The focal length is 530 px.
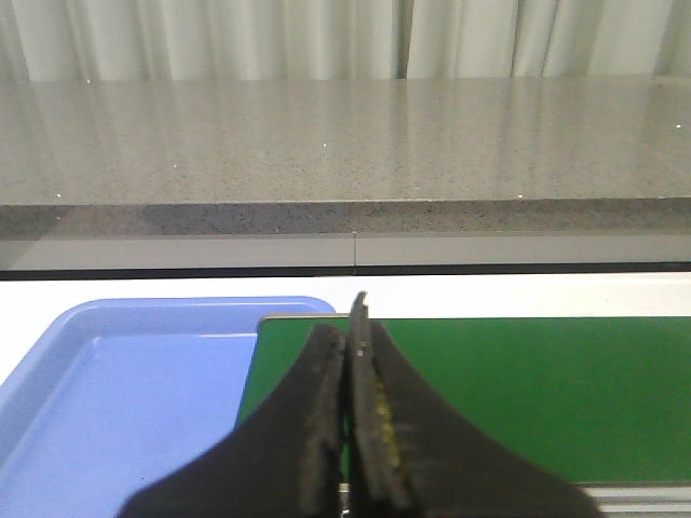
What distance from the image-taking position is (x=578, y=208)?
571mm

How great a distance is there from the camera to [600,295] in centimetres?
56.6

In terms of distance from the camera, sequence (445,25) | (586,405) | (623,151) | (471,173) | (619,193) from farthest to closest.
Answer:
(445,25), (623,151), (471,173), (619,193), (586,405)

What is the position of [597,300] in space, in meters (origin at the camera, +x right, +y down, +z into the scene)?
(0.262, 0.068, 0.556)

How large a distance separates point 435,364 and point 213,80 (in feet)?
2.91

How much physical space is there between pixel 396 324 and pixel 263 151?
1.235ft

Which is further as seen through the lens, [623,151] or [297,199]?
[623,151]

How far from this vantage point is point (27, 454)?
395 mm

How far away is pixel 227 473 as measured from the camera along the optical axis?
0.208ft

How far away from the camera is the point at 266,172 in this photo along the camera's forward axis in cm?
64.4

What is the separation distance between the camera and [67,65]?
3.509 ft

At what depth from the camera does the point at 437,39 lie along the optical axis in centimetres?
104.3

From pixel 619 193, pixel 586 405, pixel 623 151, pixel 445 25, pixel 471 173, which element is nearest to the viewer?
pixel 586 405

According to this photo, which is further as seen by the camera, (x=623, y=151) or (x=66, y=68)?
(x=66, y=68)

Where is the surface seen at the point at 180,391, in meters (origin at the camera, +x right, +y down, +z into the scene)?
(-0.140, 0.132, 0.450)

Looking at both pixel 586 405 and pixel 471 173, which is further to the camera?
pixel 471 173

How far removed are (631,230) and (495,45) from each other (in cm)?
58.9

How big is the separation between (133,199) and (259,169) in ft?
0.49

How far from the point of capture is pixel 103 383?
0.46 meters

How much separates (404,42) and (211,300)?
73.9cm

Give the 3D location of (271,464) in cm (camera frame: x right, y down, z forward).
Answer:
(-0.9, 2.8, 6.5)

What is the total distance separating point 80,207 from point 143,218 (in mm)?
64

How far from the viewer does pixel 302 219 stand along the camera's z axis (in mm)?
579
